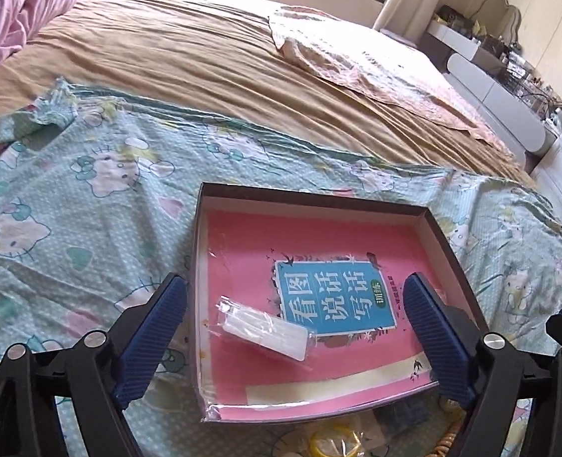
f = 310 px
(1) Which is closer to where the photo was taken from, point <135, 146> or point <520, 50>?
Solution: point <135, 146>
(2) Which is closer: point <188, 184>, point <505, 28>?
Solution: point <188, 184>
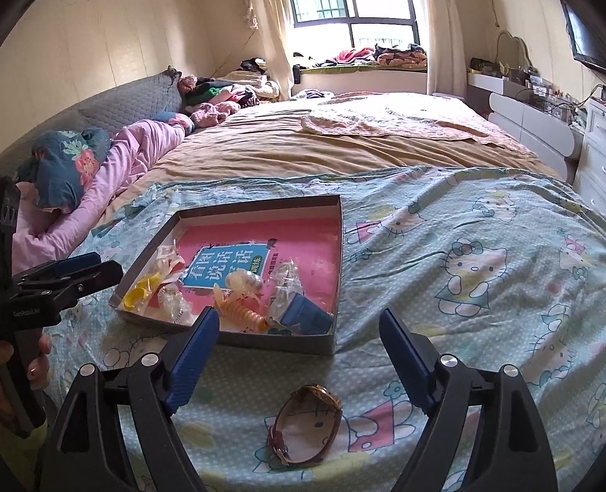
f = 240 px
(3) Which is closer to where the photo was taken from, point <176, 287> or point <121, 112>?
Solution: point <176, 287>
(4) Which is closer: point <283, 155>, point <244, 136>?
Solution: point <283, 155>
